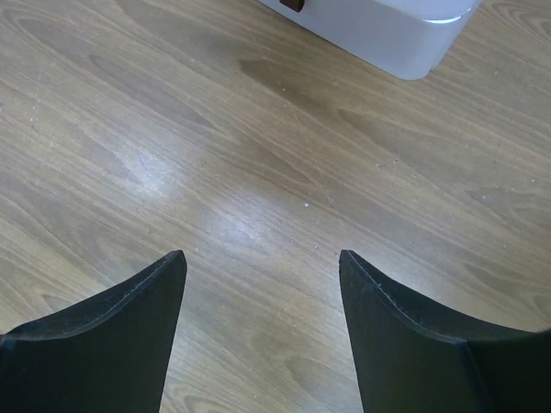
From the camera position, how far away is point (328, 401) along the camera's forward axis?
281mm

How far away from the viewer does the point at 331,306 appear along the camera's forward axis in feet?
0.974

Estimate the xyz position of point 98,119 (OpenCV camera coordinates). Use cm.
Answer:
(-17.2, -8.4, 35.0)

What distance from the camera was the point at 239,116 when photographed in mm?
340

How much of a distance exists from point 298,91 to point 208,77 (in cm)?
9.0

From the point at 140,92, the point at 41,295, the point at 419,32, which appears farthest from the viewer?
the point at 140,92

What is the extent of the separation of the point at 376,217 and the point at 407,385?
246 millimetres

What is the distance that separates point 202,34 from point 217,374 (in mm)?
320

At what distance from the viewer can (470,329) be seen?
68 millimetres

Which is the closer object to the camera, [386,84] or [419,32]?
[419,32]

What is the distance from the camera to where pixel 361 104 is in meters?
0.334

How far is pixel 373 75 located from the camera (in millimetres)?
340

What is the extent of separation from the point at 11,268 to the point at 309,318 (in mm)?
273

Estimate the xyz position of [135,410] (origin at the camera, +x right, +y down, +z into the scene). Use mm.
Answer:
(-38, 55, 96)

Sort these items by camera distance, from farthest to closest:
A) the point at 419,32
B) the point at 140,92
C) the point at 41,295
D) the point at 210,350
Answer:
the point at 140,92, the point at 41,295, the point at 210,350, the point at 419,32

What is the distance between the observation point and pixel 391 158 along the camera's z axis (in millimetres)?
321

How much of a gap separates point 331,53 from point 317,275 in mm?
211

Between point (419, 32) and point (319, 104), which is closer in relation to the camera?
point (419, 32)

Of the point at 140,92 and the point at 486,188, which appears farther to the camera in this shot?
the point at 140,92

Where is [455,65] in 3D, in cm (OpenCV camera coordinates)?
(16.8, -13.2, 33.6)

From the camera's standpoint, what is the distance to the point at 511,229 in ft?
0.982

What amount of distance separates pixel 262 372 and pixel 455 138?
26.1cm

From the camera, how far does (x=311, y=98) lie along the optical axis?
0.339 m
